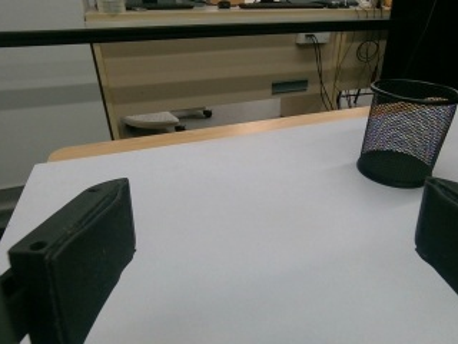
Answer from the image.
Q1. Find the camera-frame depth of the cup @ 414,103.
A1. Approximately 29.4 centimetres.

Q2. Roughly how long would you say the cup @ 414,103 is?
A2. I'd say 12.6 centimetres.

